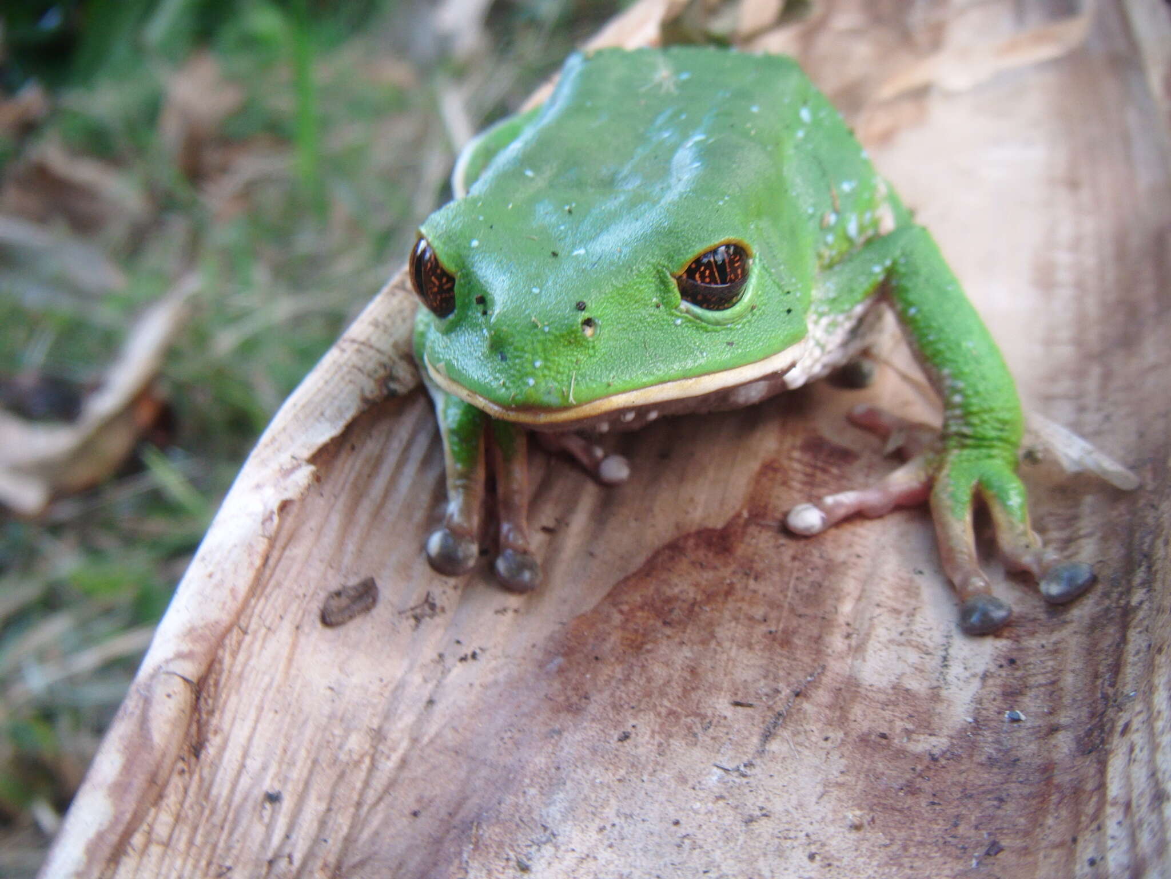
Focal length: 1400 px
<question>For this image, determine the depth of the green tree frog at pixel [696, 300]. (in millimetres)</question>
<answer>120 millimetres</answer>
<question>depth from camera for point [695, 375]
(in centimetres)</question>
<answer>11.9 centimetres</answer>
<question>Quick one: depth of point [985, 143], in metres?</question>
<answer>0.177 metres</answer>
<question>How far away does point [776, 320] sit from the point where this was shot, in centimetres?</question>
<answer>12.5 centimetres</answer>
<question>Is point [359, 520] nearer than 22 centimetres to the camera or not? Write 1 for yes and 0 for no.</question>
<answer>1</answer>
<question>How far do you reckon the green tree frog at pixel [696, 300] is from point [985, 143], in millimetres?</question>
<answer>74 millimetres</answer>
